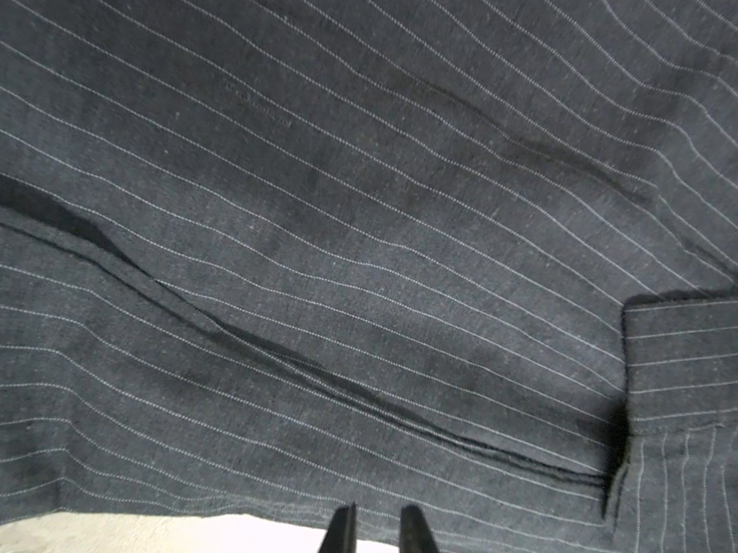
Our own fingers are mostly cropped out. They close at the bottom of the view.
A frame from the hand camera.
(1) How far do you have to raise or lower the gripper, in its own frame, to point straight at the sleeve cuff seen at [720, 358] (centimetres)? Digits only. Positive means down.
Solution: +2.3
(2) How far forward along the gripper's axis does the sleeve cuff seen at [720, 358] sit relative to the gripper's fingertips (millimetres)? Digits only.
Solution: 96
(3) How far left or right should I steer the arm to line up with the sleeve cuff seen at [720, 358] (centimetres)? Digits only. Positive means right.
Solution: +16.3
